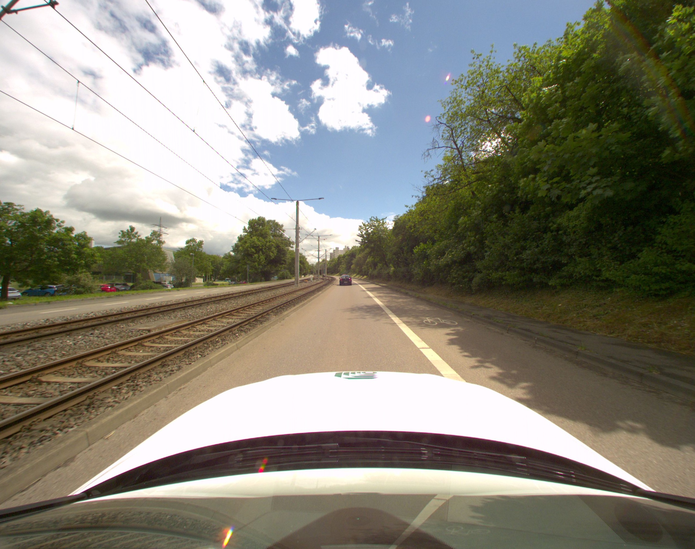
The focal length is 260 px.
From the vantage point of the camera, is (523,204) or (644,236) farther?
(523,204)

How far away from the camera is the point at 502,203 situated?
38.6 feet

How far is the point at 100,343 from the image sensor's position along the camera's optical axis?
19.4 feet

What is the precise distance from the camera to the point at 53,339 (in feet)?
20.1

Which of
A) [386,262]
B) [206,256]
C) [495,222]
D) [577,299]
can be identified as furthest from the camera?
[206,256]

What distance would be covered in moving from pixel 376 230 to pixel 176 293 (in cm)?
2805

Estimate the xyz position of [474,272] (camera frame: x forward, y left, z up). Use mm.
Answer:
(12965, -6081, 10)

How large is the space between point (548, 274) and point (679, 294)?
361 cm

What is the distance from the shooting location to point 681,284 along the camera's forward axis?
5.42m

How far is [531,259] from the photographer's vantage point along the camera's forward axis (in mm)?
8832

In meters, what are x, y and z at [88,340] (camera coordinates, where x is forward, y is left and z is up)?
(5.94, 6.03, -1.53)

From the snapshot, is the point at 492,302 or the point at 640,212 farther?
the point at 492,302

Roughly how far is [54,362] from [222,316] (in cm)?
526

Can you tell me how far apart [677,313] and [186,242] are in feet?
244

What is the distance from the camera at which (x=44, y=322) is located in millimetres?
8030

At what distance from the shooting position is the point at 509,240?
10463 millimetres

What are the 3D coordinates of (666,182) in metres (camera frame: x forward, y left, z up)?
(5.79, -7.00, 1.98)

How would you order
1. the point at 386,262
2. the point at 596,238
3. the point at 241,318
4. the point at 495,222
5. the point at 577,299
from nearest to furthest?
the point at 596,238
the point at 577,299
the point at 241,318
the point at 495,222
the point at 386,262

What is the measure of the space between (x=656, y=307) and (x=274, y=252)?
5235 centimetres

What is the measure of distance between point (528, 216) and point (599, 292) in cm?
393

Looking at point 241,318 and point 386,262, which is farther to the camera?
point 386,262

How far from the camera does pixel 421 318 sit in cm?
903

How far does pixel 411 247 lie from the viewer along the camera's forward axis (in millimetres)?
25576
